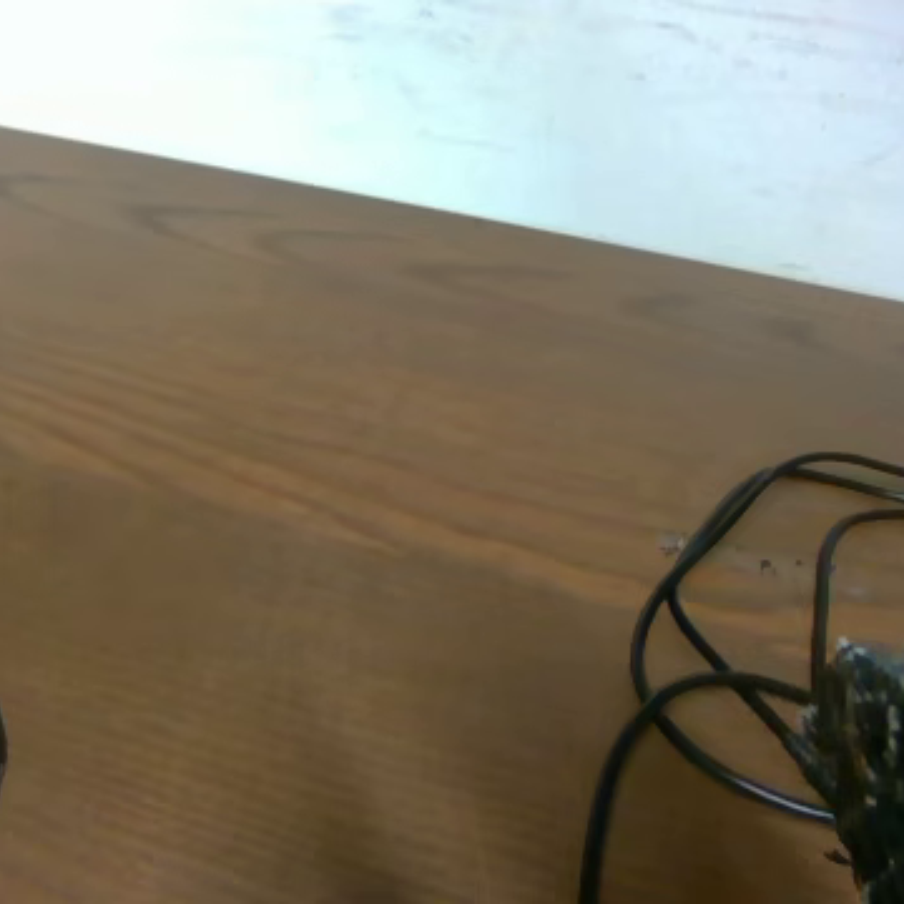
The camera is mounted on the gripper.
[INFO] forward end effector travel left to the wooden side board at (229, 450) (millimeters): 246
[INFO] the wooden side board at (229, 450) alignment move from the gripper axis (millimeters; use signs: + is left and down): (69, 75)
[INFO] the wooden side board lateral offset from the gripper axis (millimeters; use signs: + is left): 69
